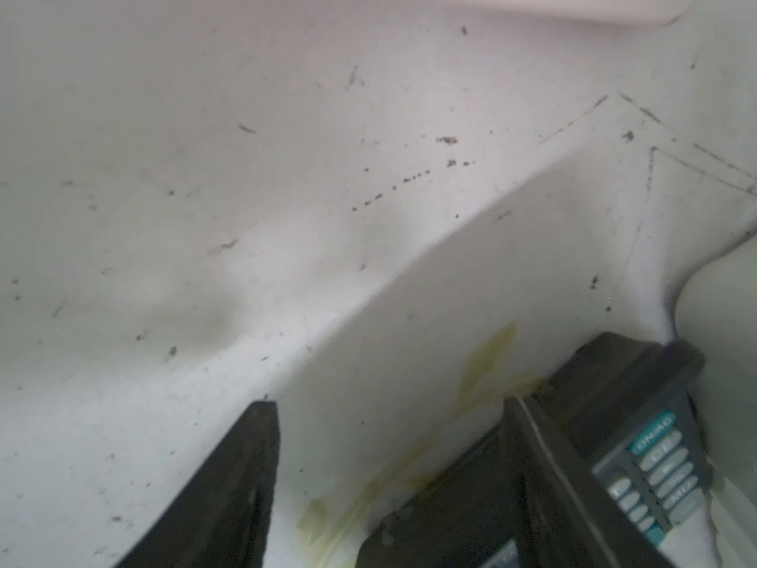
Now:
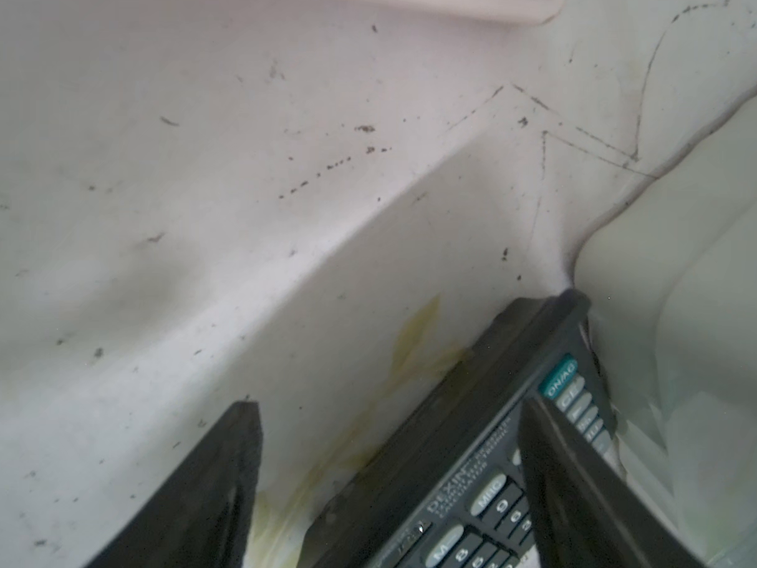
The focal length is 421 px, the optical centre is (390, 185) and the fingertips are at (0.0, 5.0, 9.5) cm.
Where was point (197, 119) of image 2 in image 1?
[274, 126]
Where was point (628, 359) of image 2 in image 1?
[735, 414]
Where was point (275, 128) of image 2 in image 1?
[352, 138]
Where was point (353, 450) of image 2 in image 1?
[413, 471]
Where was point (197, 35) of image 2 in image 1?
[277, 42]
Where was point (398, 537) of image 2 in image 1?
out of view
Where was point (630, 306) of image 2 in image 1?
[750, 363]
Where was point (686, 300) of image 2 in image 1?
out of view
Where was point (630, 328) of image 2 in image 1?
[746, 386]
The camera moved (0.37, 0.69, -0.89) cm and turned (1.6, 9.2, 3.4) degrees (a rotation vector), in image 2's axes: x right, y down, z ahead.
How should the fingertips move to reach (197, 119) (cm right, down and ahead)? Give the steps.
In image 1: (274, 126)
Lens distortion: small
Without the rotation = (274, 126) rotated by (-1.6, -9.2, -3.4) degrees = (195, 144)
Shift in y = 144 − 119 = 25 px
Pixels from centre = 144 − 185 = -41 px
Depth = (focal length × move down − pixels from centre × move ahead) / shift = (421 × 0.69 − (-41) × (-0.89)) / 25 = (290.49 − 36.49) / 25 = 254 / 25 = 10.2 cm
Right of the camera = (x − centre x) × depth / focal length = (197 − 390) × 10.2 / 421 = -4.7 cm
Down from the camera = (y − centre y) × depth / focal length = (119 − 185) × 10.2 / 421 = -1.6 cm
Offset = (right, down, depth) − fingertips = (-4.7, -1.6, 10.2) − (0.0, 5.0, 9.5) = (-4.7, -6.6, 0.7) cm
Between the fingers? no
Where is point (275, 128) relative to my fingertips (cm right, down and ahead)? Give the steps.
In image 1: (352, 138)
Lens distortion: small
Without the rotation = (352, 138) rotated by (-1.6, -9.2, -3.4) degrees = (280, 153)
Shift in y = 153 − 128 = 25 px
Pixels from centre = 153 − 185 = -32 px
Depth = (focal length × move down − pixels from centre × move ahead) / shift = (421 × 0.69 − (-32) × (-0.89)) / 25 = (290.49 − 28.48) / 25 = 262.01 / 25 = 10.5 cm
Right of the camera = (x − centre x) × depth / focal length = (275 − 390) × 10.5 / 421 = -2.9 cm
Down from the camera = (y − centre y) × depth / focal length = (128 − 185) × 10.5 / 421 = -1.4 cm
Offset = (right, down, depth) − fingertips = (-2.9, -1.4, 10.5) − (0.0, 5.0, 9.5) = (-2.9, -6.4, 1.0) cm
Between the fingers? no
